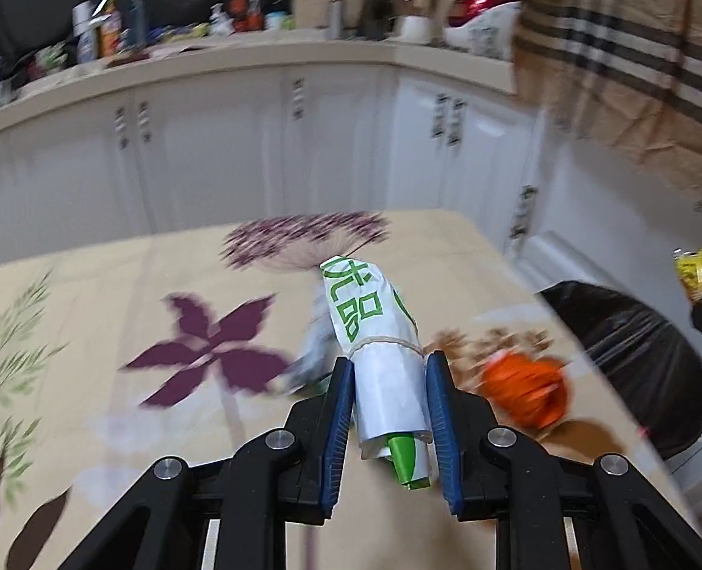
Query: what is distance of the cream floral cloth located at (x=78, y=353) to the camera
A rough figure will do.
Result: Approximately 0.24 m.
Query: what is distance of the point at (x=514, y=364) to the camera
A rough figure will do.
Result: Approximately 0.21 m.
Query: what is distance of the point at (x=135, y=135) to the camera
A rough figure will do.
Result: Approximately 0.85 m.
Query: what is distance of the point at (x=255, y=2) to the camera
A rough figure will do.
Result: Approximately 1.18 m.
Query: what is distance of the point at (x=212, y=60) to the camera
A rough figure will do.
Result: Approximately 0.80 m.
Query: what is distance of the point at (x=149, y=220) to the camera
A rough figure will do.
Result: Approximately 1.01 m.
